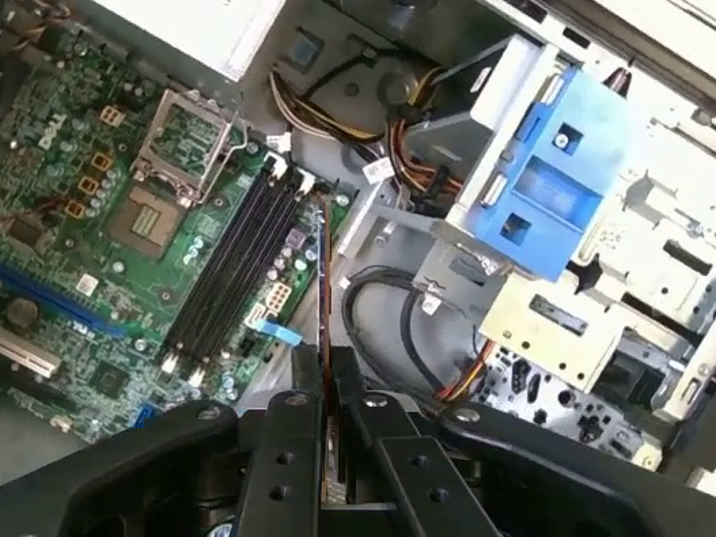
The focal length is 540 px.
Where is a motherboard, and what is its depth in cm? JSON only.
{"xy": [120, 268], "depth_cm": 36.7}
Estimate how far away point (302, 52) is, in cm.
37.5
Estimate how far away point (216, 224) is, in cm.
37.3
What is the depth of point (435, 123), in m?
0.28
